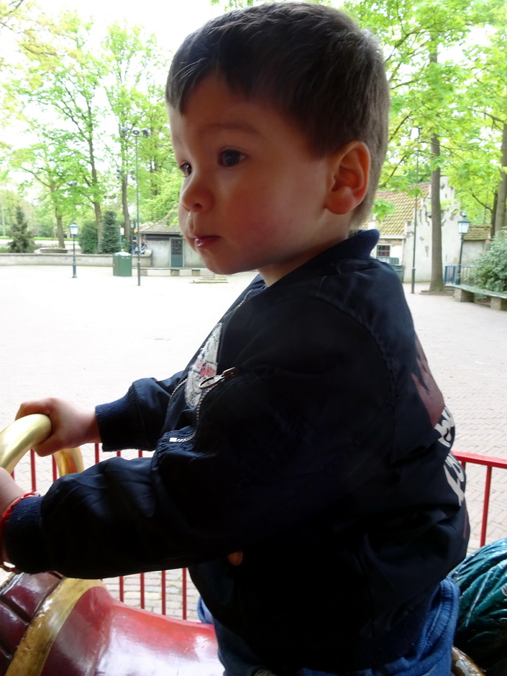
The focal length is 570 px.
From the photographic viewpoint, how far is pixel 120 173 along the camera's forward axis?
3027 centimetres

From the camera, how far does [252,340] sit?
851 mm

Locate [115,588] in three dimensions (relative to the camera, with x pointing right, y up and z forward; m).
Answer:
(-0.84, -1.51, 3.45)

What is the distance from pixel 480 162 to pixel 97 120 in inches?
881

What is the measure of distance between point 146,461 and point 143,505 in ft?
0.24

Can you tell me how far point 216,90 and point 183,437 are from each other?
55 centimetres

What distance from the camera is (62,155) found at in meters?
28.6

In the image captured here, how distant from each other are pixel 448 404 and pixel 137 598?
4.36 meters

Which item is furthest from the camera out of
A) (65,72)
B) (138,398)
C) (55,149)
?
(55,149)

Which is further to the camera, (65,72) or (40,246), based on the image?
(40,246)

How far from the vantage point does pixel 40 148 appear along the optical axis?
2766cm

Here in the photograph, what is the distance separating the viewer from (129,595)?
3.43 m

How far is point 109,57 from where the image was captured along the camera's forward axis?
24.6 m

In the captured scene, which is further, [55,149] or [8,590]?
[55,149]

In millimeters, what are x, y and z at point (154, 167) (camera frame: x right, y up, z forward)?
(-5665, 9822, 32342)

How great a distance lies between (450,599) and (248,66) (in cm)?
100

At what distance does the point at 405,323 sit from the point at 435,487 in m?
0.27

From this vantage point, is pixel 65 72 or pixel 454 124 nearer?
pixel 454 124

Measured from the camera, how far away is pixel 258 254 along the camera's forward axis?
37.6 inches

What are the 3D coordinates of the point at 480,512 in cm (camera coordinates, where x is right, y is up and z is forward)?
(163, -125, 412)

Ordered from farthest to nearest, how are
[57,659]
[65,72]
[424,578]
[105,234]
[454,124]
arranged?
[105,234]
[65,72]
[454,124]
[57,659]
[424,578]

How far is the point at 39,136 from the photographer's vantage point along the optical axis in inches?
1076

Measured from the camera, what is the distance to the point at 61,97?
86.5 ft
